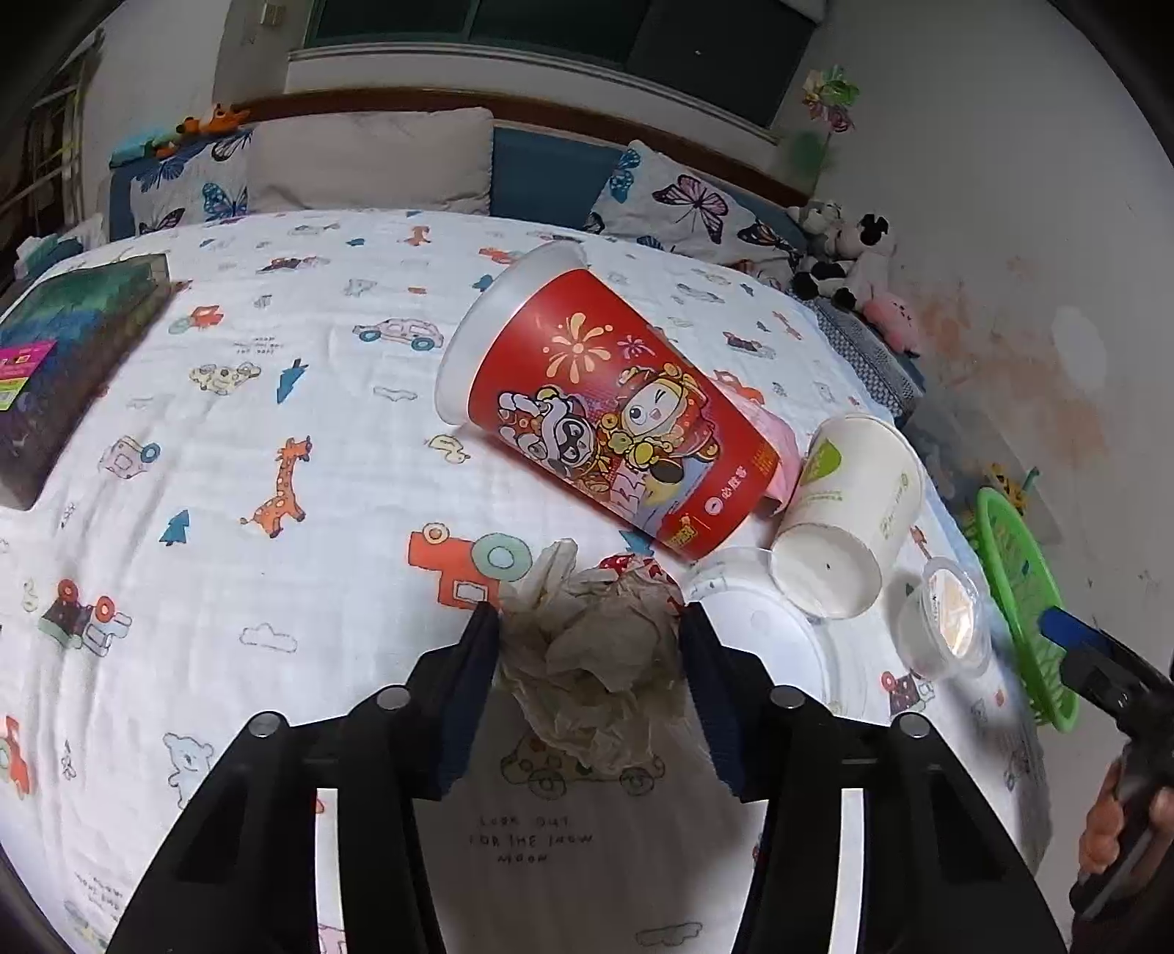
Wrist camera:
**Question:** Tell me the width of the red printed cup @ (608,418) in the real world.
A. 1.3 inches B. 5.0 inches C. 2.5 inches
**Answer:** C

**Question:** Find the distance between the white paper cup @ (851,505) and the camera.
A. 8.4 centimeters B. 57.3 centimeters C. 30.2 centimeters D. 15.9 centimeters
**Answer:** D

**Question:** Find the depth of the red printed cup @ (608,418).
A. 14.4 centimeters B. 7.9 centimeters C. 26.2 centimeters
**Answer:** A

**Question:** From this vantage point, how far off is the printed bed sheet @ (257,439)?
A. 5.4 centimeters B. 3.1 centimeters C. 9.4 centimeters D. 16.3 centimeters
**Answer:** D

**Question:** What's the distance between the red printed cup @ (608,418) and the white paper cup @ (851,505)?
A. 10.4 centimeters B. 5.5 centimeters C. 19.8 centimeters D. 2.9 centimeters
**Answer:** A

